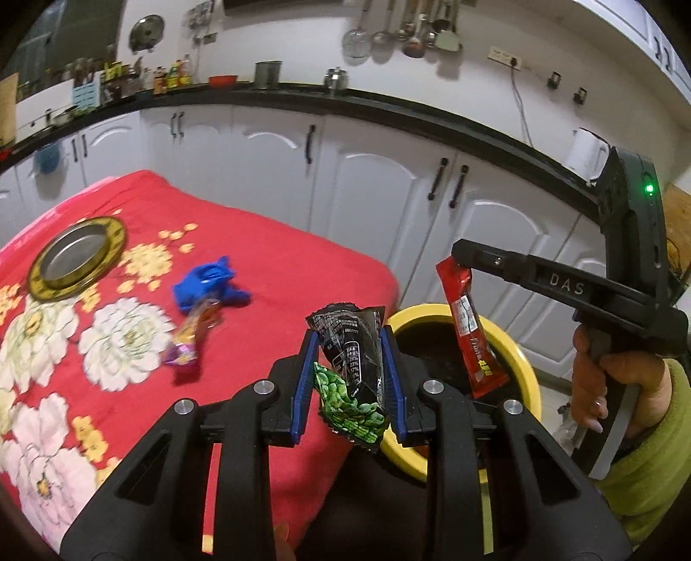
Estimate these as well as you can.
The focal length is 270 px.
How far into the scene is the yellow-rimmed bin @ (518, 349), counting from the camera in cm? 34.6 centimeters
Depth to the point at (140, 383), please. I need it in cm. 16.3 centimeters
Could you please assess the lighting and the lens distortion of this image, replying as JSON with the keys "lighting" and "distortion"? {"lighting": "bright and fairly even", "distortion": "noticeable wide-angle curvature"}
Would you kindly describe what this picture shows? In a kitchen with white cabinets, a black gripper holds a black and green packet near a table with a red floral cloth, while a hand on the right holds another device gripping a red wrapper over a yellow-rimmed bin.
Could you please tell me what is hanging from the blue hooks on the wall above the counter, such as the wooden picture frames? Those are kitchen utensils, not picture frames.
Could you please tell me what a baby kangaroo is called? A joey.
